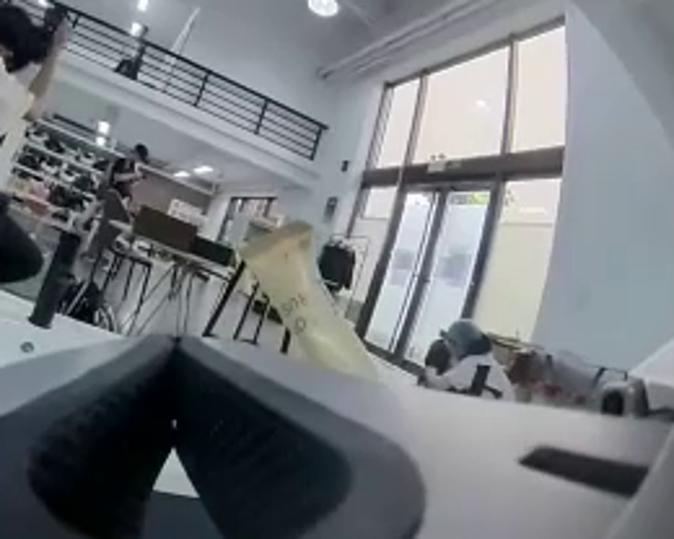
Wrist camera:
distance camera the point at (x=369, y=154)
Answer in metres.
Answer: About 6.46m
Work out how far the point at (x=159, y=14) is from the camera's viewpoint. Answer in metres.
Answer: About 5.04m
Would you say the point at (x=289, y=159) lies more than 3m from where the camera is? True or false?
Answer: True
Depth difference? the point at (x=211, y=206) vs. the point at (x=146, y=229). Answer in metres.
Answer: About 5.57m
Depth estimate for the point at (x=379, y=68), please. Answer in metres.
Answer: About 6.37m
